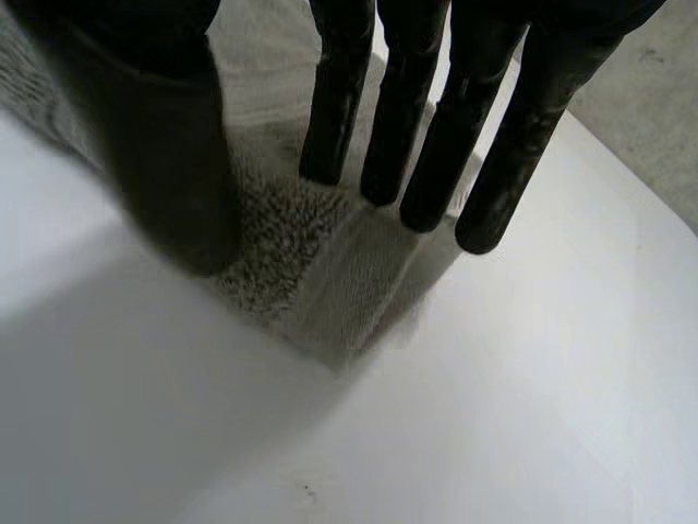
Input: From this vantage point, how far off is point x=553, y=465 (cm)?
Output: 21.4 cm
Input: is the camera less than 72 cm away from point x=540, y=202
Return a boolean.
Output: True
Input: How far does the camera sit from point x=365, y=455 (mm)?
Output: 177 mm
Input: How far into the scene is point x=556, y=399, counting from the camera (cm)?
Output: 23.9 cm
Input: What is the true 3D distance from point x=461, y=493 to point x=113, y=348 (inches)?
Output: 6.1 in
